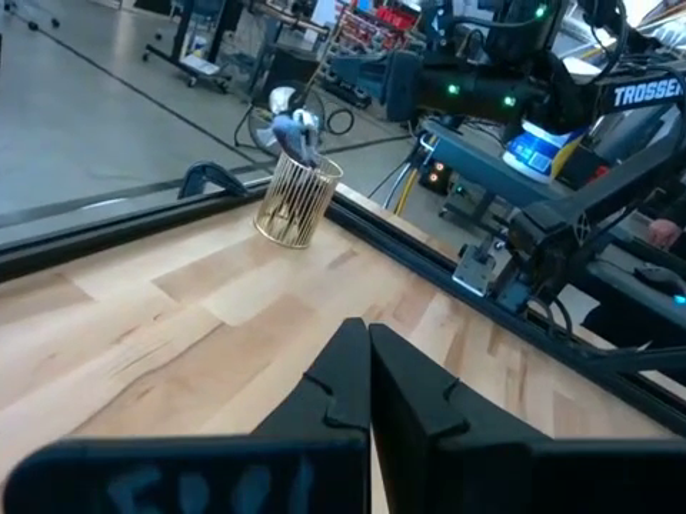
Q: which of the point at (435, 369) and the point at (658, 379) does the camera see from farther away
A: The point at (658, 379)
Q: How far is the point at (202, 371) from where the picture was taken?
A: ~34.0 cm
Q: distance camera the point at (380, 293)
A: ~56.6 cm
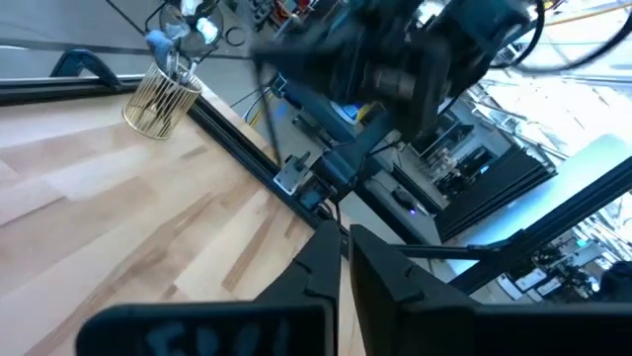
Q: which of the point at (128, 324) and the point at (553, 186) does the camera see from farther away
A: The point at (553, 186)
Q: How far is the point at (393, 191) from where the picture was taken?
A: ~107.9 cm
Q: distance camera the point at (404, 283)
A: ~6.6 cm
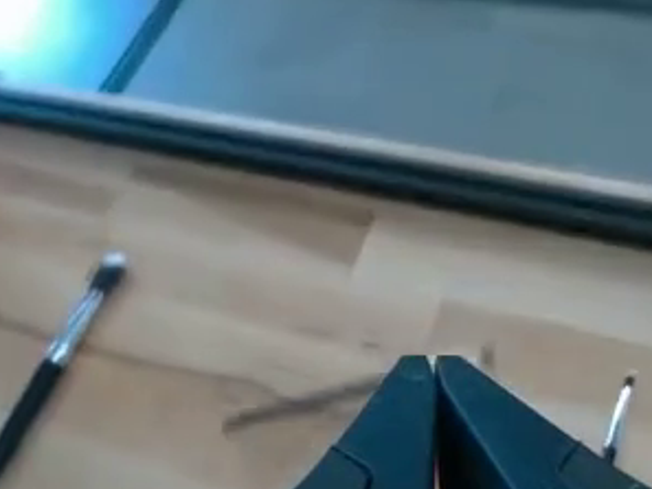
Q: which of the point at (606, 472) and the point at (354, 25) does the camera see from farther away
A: The point at (354, 25)
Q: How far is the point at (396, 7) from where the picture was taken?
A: ~173.7 cm
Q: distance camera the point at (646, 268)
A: ~35.1 cm
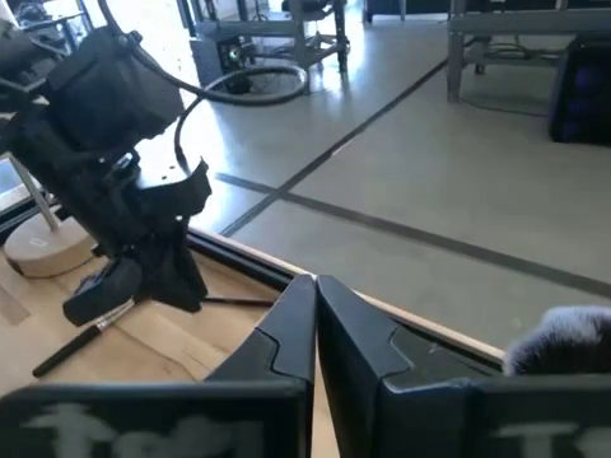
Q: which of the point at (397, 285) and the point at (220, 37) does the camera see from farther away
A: The point at (220, 37)
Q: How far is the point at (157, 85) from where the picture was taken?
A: ~28.3 cm
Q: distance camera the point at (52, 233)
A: ~55.5 cm
